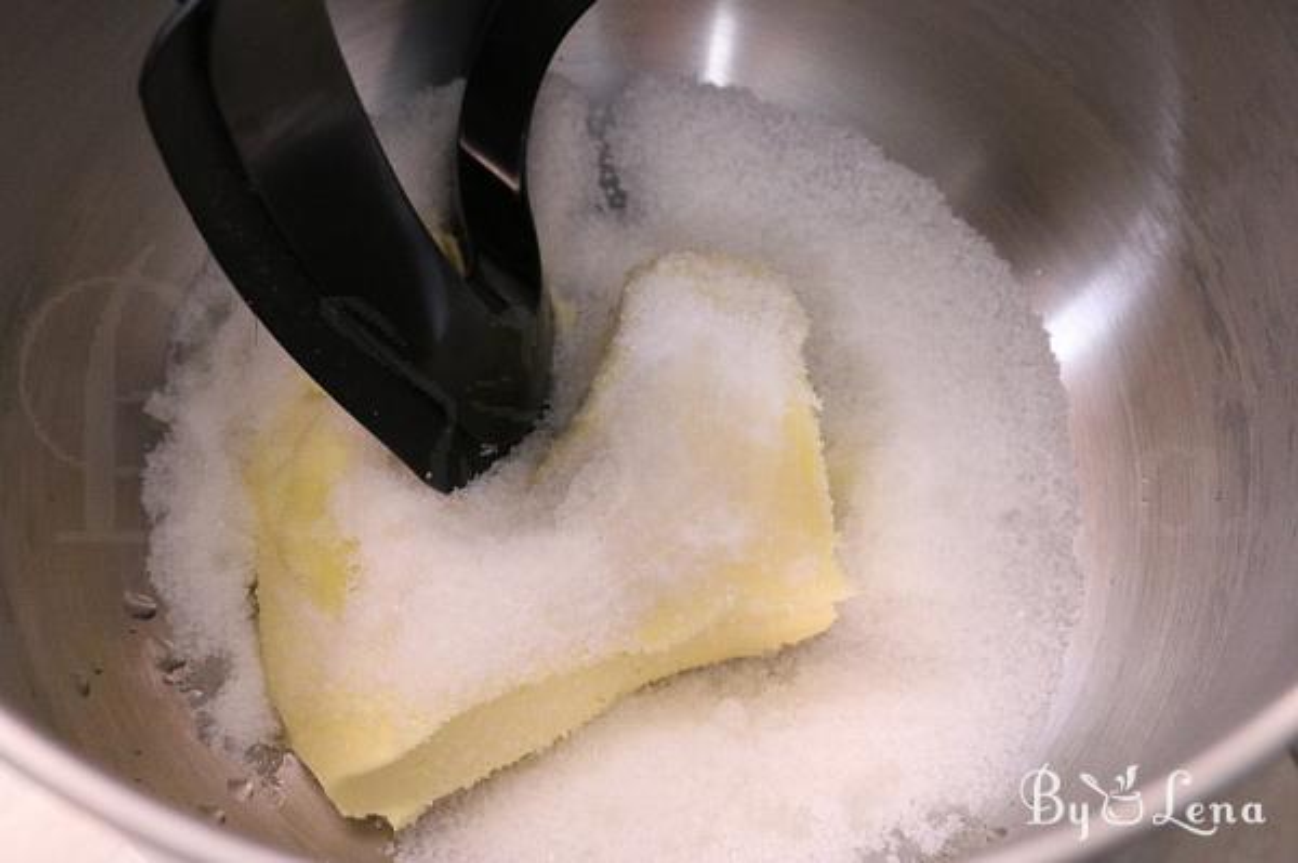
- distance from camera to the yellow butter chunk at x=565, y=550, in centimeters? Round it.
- Approximately 31 cm.
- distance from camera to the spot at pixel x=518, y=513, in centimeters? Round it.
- Approximately 32 cm.
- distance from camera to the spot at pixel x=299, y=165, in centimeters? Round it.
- Approximately 26 cm.
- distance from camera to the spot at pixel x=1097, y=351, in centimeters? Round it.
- Approximately 35 cm.
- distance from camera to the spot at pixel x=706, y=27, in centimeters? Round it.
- Approximately 38 cm.
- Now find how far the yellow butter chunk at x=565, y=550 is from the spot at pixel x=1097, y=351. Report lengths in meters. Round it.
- Approximately 0.11 m.
